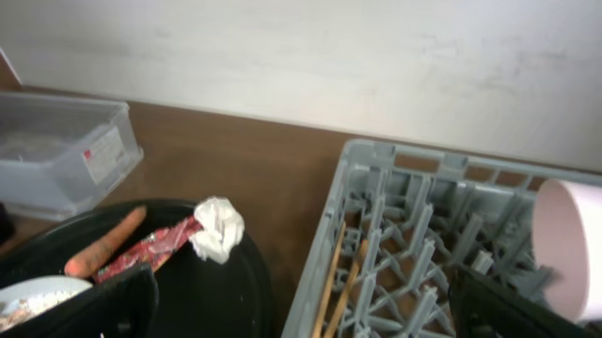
Which way to the wooden chopstick located at (341, 231) from the tool tip, left or right?
right
